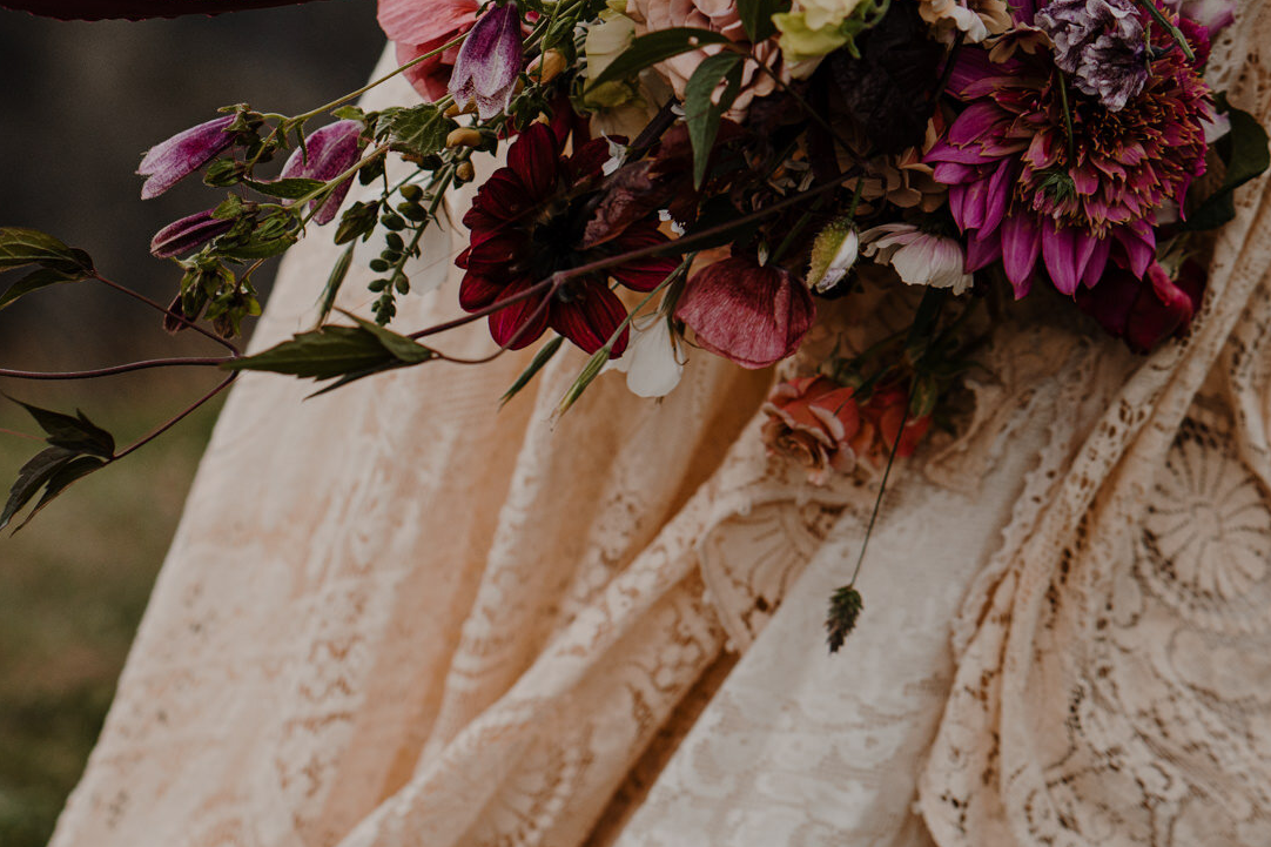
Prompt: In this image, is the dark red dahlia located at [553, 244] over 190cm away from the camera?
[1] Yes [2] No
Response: [2]

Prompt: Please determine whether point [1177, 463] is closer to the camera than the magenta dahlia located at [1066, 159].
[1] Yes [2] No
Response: [2]

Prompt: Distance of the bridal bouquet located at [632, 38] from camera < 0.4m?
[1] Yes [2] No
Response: [2]

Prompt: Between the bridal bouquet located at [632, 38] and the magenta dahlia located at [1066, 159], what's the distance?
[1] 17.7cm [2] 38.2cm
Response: [1]

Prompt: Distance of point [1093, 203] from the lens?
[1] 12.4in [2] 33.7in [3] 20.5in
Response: [2]

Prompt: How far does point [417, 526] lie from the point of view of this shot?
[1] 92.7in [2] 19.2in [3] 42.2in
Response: [3]

